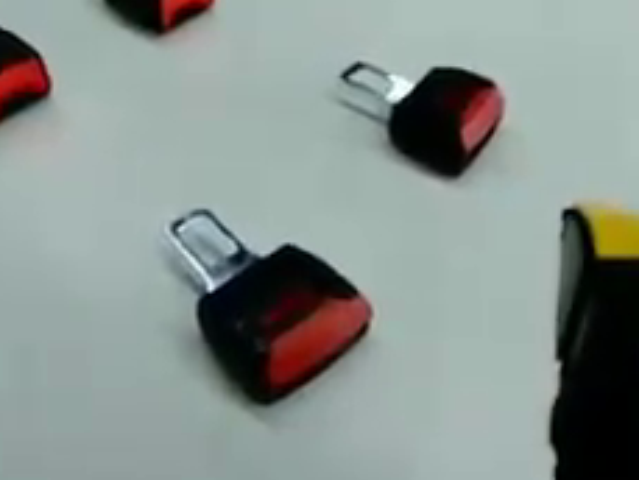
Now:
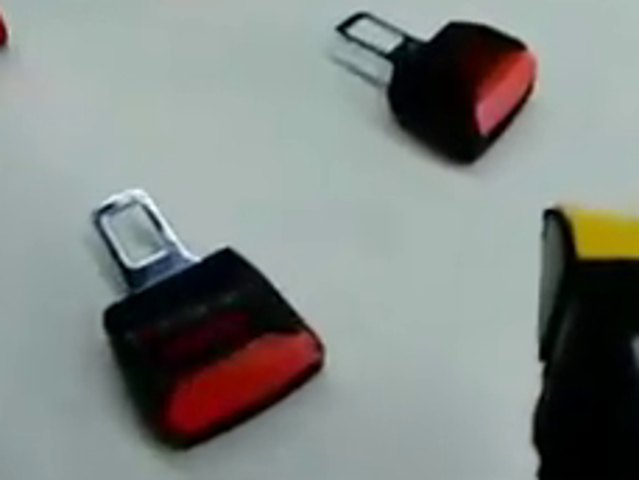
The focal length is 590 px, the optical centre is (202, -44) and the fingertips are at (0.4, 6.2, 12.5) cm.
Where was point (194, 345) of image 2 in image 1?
[276, 314]
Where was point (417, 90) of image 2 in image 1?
[412, 123]
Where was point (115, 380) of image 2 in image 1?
[203, 353]
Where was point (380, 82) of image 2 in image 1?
[381, 118]
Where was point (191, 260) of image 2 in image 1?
[259, 255]
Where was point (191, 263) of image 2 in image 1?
[260, 257]
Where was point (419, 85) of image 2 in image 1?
[414, 119]
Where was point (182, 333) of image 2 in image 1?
[266, 306]
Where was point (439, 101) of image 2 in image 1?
[430, 131]
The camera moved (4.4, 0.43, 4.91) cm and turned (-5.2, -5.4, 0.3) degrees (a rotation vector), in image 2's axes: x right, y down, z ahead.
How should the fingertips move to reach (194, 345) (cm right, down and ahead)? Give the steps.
Match in image 1: (276, 314)
Lens distortion: too large to triangulate
Depth by eye ≈ 12.8 cm
Right of the camera ≈ -0.2 cm
Down from the camera ≈ 10.0 cm
Offset = (right, down, depth) − fingertips = (-0.2, 10.0, 12.8) − (0.4, 6.2, 12.5) = (-0.6, 3.8, 0.3) cm
If I closed now, would that point be between the fingertips? no
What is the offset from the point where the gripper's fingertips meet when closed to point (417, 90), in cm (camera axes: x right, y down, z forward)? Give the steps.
Match in image 1: (412, 123)
Lens distortion: too large to triangulate
Depth by eye ≈ 20.6 cm
Right of the camera ≈ 8.0 cm
Down from the camera ≈ 5.0 cm
Offset = (right, down, depth) − fingertips = (8.0, 5.0, 20.6) − (0.4, 6.2, 12.5) = (7.6, -1.2, 8.1) cm
If I closed now, would that point be between the fingertips? no
